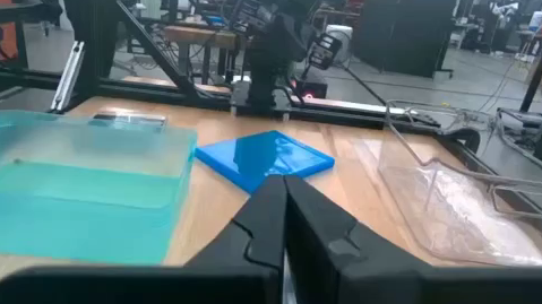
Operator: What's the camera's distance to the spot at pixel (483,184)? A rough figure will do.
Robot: Depth: 587 mm.
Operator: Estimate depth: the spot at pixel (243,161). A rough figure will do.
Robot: I'd say 530 mm.
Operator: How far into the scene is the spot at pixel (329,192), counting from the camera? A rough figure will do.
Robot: I'd say 497 mm.
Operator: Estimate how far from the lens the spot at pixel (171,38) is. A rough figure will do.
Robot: That's 1877 mm.
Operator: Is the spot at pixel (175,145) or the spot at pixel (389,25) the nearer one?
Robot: It's the spot at pixel (175,145).
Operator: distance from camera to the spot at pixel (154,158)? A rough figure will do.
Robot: 463 mm.
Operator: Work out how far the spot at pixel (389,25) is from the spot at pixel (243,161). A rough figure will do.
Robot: Roughly 5385 mm.
